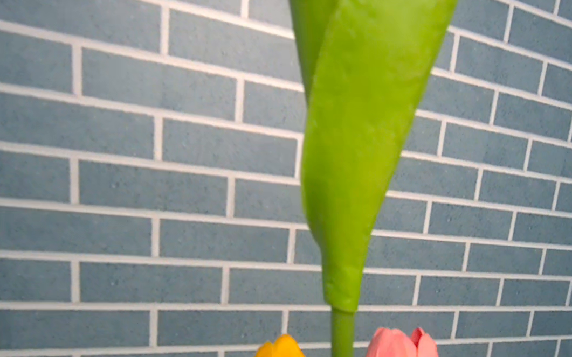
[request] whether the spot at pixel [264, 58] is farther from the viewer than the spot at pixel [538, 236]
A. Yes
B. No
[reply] B
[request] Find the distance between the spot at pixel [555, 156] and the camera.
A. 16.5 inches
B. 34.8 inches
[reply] A
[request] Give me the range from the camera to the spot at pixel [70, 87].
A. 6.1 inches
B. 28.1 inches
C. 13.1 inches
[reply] C
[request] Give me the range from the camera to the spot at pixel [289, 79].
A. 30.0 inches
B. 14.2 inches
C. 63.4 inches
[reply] B
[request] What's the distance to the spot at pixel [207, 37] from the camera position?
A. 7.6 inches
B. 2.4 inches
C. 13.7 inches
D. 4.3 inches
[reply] C
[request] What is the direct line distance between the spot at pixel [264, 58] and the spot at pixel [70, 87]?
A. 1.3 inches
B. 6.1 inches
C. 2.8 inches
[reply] B
